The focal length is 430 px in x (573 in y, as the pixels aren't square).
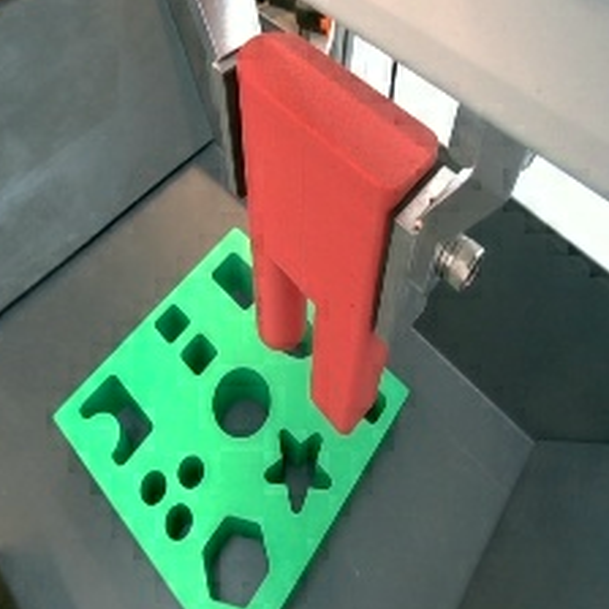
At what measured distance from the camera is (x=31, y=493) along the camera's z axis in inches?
15.17

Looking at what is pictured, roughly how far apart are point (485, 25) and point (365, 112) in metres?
0.047

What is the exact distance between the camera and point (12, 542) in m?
0.367

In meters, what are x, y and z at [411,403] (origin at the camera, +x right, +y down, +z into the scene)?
(0.113, 0.079, 0.447)

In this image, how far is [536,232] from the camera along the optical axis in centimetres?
35.8

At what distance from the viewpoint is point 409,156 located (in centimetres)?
10.5

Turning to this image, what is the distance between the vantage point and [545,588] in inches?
13.05

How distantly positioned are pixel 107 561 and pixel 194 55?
1.515 ft

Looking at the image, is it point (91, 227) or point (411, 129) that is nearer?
point (411, 129)

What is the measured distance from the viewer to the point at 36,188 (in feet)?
1.581

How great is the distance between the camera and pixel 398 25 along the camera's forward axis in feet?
0.252

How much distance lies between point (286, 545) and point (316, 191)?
0.270 m

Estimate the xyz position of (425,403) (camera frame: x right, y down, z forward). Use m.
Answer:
(0.128, 0.079, 0.448)

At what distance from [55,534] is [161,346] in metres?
0.156

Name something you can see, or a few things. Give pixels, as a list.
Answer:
- board [123,422]

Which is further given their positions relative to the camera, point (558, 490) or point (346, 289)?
point (558, 490)

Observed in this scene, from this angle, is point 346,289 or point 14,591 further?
point 14,591

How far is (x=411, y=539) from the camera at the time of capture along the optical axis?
1.271 ft
